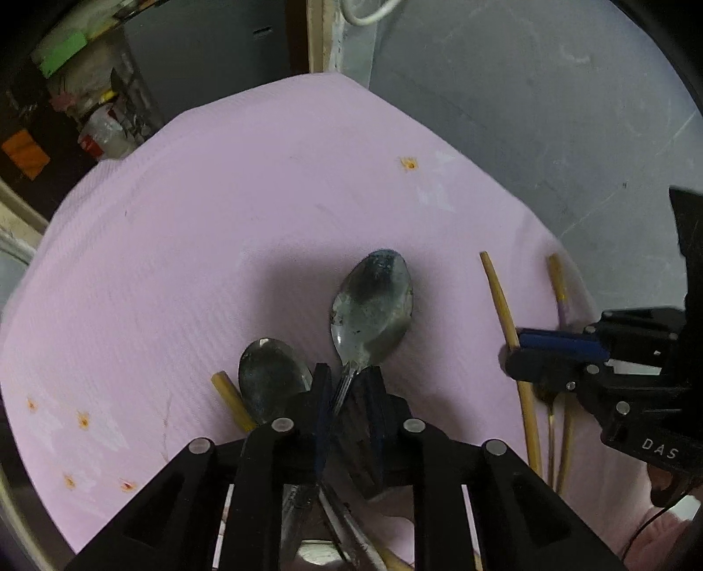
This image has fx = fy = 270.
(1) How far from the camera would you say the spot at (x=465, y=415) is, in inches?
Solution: Roughly 4.7 inches
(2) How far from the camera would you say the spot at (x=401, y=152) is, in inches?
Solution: Roughly 6.3 inches
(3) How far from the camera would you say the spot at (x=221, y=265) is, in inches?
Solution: Roughly 5.1 inches
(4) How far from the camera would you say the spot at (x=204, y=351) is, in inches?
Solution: Roughly 4.7 inches
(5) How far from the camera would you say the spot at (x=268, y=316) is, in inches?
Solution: Roughly 4.9 inches
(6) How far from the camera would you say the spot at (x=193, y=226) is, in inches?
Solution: Roughly 5.2 inches
